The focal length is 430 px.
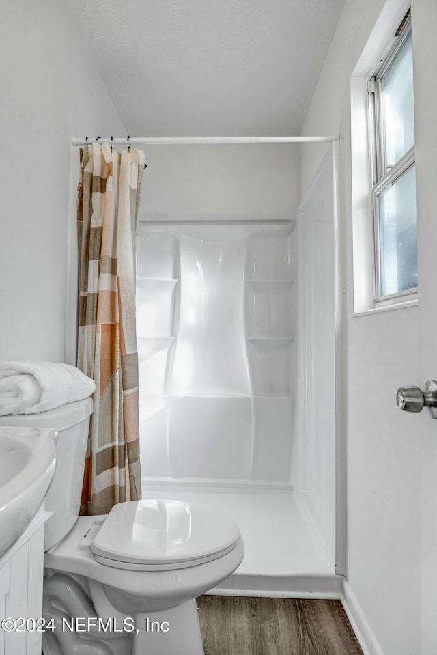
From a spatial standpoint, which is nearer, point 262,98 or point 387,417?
point 387,417

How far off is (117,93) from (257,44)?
855 millimetres

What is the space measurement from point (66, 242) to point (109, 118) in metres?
1.05

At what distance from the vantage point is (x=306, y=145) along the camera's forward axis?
2635mm

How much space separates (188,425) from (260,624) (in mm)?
1434

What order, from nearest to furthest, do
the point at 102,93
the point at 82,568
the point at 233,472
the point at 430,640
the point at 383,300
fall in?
the point at 430,640
the point at 82,568
the point at 383,300
the point at 102,93
the point at 233,472

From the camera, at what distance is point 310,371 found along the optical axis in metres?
2.42

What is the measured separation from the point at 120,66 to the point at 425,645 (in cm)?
249

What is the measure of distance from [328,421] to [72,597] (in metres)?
1.18

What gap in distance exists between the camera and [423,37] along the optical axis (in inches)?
28.9

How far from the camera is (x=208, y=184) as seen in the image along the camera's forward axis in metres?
2.92

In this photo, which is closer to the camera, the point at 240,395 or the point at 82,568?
the point at 82,568

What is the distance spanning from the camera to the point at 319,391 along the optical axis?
2150 mm

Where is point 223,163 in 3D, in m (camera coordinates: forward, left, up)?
(2.93, -0.03, 1.11)

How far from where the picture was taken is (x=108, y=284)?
1.73 metres

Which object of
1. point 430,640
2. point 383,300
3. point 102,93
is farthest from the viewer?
point 102,93

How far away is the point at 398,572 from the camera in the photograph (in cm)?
120

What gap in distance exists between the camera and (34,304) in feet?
4.92

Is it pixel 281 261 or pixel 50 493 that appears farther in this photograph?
pixel 281 261

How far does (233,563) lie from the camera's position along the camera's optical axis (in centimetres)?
124

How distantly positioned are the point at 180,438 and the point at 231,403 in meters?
0.41

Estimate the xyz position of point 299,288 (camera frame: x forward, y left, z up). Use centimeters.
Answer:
(278, -52, 25)

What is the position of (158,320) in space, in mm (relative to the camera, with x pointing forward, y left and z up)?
(2969, 410, 47)
